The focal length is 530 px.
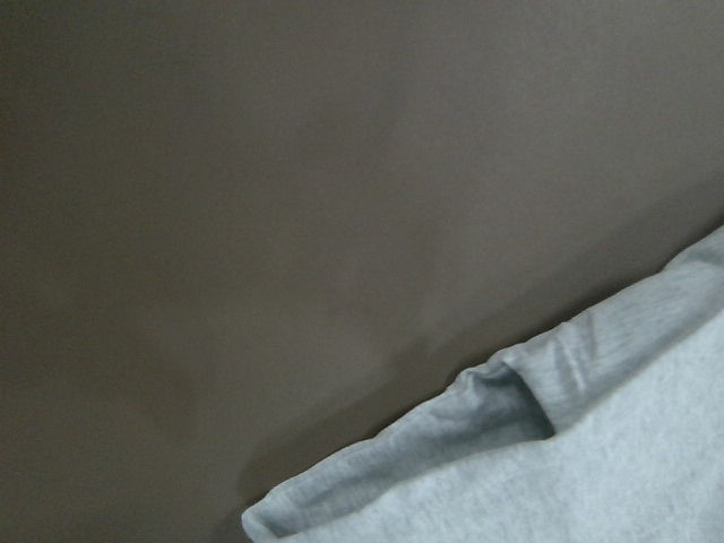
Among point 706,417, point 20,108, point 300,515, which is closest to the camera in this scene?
point 20,108

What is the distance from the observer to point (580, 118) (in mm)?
193

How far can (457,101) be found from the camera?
7.17 inches

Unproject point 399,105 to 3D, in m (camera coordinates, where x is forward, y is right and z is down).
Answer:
(0.178, 0.013, -0.057)

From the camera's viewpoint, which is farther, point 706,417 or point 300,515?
point 706,417

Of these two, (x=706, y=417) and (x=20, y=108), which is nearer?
(x=20, y=108)

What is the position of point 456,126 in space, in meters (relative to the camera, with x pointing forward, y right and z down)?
(0.183, 0.033, -0.052)

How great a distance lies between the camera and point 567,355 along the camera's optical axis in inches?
7.71

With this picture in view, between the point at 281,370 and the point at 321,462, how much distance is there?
0.120 ft

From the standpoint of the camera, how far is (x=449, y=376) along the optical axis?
196mm

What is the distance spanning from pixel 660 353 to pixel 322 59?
0.161 metres

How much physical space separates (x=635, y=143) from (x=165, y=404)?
0.195 metres

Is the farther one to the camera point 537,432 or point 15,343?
point 537,432

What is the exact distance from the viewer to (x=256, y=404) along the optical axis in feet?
0.597

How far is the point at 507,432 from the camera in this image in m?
0.200

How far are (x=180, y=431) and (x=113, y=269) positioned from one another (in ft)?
0.192

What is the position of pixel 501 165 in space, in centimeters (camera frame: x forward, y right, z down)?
(18.9, 5.0, -3.9)

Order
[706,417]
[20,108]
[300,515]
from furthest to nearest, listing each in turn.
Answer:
1. [706,417]
2. [300,515]
3. [20,108]

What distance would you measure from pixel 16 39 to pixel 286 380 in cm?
13.2

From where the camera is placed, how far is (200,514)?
18.3 centimetres

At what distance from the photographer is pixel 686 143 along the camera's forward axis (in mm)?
204

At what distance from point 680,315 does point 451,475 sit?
0.104 m

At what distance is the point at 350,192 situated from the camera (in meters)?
0.178
